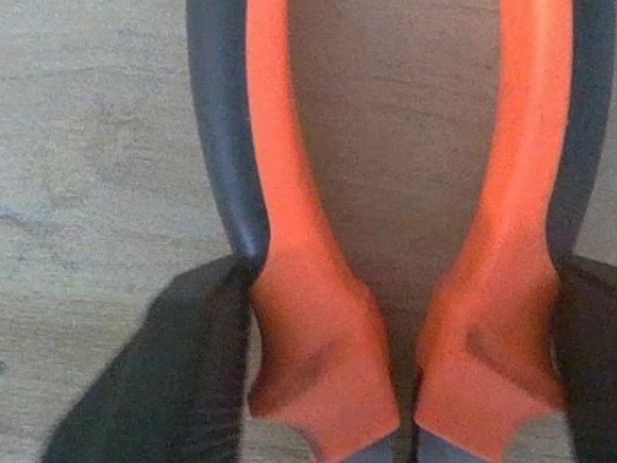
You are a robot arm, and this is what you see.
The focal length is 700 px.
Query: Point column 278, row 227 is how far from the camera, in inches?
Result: 3.4 inches
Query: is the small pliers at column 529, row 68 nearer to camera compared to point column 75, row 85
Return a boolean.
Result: true
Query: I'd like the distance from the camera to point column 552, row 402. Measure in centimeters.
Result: 8.8 centimeters
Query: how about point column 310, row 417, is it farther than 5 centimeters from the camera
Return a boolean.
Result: true
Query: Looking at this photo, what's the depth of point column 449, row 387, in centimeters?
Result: 8.7 centimeters
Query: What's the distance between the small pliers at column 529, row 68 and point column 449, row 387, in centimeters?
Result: 4.0 centimeters
